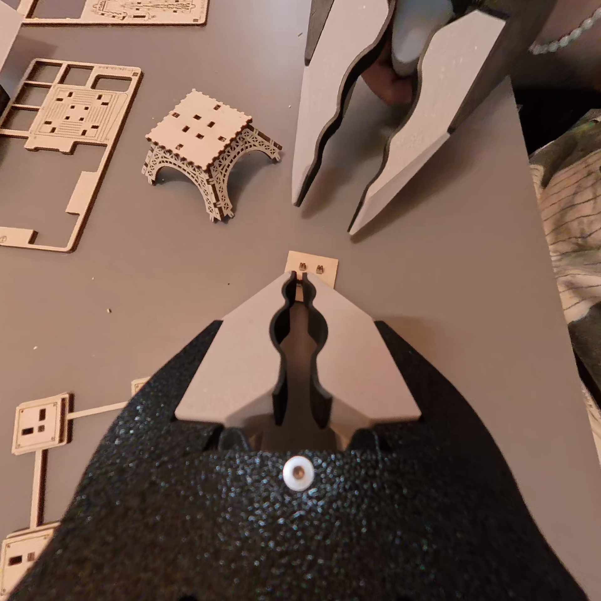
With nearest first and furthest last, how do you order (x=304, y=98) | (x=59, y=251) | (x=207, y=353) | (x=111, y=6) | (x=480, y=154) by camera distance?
(x=207, y=353) → (x=304, y=98) → (x=59, y=251) → (x=480, y=154) → (x=111, y=6)

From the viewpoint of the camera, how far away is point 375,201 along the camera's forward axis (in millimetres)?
138

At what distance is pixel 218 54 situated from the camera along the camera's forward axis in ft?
0.705

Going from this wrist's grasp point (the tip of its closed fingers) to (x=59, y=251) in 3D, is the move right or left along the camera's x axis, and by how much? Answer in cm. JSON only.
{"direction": "left", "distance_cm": 15.5}

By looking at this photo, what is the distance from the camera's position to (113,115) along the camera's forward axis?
0.191m

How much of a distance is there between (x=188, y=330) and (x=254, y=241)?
2.73 inches

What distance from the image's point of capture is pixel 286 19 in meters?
0.228

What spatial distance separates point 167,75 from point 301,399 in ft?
0.892

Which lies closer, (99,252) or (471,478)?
(471,478)

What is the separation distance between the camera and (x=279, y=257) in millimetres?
164

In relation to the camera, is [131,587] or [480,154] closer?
[131,587]

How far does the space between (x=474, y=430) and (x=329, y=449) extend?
0.090 meters

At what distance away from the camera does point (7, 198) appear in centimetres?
17.3

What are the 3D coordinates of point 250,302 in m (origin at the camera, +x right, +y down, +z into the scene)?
(-0.021, 0.001, 0.109)

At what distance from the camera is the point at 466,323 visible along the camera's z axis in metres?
0.153

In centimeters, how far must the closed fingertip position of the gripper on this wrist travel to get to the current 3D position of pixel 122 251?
11.8

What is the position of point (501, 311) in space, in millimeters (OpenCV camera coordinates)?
(124, 7, 155)

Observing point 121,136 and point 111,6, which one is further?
point 111,6

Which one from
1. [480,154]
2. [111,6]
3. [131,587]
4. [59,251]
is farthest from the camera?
[111,6]

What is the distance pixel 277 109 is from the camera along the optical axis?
7.81 inches

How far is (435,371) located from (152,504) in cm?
7.6

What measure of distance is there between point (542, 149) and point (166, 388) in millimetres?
350

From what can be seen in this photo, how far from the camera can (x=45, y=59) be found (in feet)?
0.677

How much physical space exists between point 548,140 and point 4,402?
0.565m

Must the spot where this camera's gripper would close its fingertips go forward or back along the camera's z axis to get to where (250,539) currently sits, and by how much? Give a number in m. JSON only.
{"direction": "back", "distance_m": 0.111}

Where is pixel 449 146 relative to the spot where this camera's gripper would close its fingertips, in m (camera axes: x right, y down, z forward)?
(0.112, -0.102, 0.037)

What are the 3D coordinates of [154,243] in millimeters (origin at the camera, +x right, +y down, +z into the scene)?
(-96, -38, 166)
